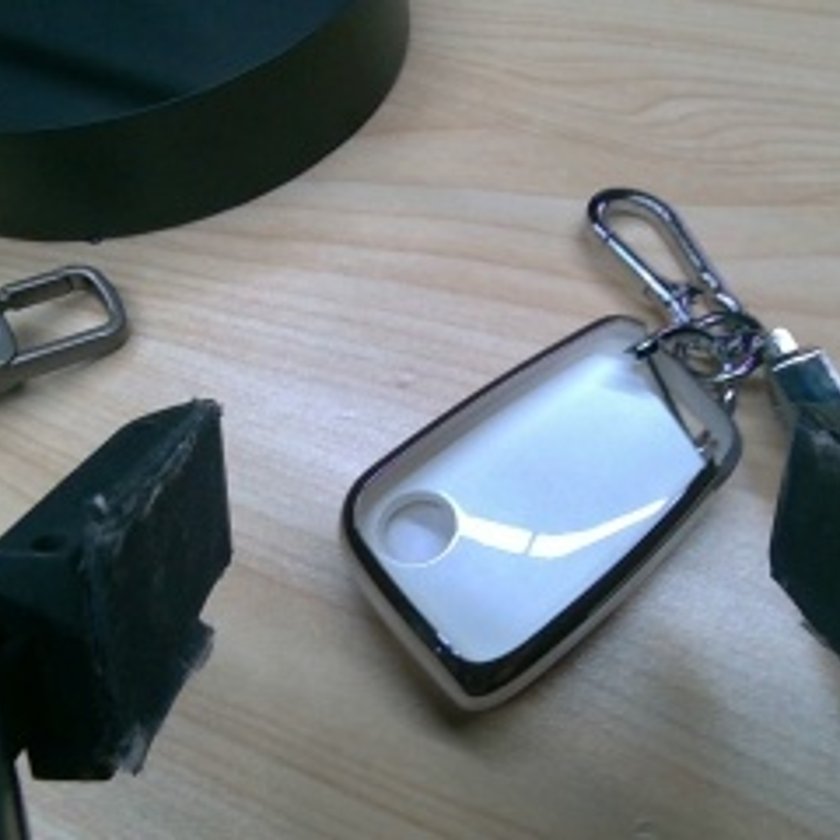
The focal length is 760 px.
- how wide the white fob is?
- Probably around 4.1cm.
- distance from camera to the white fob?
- 12.2cm or so.
